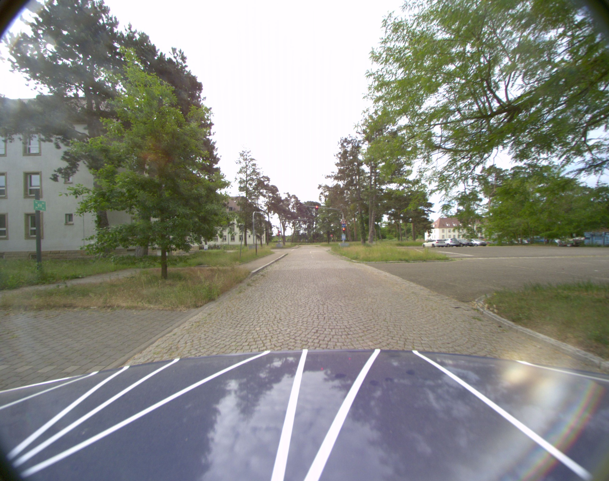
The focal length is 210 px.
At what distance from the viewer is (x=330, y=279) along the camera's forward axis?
30.0 ft

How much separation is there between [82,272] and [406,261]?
18130 millimetres

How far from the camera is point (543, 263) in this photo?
13.1m

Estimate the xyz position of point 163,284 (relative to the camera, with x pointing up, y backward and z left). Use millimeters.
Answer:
(-1461, -7475, 4986)

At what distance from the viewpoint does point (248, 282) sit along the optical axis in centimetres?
928

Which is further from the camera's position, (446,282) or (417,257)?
(417,257)

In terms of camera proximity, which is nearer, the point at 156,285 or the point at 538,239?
the point at 156,285

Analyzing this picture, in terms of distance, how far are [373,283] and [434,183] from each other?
409 centimetres

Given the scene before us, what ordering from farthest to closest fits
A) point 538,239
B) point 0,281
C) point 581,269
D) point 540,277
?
point 538,239, point 581,269, point 540,277, point 0,281

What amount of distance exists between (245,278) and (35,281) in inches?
302

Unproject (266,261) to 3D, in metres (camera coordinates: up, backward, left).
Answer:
(-1.48, -17.41, 3.23)

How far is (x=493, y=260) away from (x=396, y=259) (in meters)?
7.12

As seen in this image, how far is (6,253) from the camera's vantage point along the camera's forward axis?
17.9 meters

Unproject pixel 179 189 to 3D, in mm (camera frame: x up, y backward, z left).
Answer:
(2001, -7985, 4701)

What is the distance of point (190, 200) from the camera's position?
788cm

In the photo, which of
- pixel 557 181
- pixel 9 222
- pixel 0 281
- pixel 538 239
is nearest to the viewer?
pixel 557 181

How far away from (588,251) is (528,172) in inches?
1128

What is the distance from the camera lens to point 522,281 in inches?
318

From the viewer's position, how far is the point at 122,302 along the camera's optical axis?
18.9ft

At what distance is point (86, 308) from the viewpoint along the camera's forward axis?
5283 millimetres

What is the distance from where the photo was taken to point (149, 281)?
8194mm

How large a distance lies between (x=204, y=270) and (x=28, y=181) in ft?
68.3

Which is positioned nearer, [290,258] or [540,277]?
[540,277]
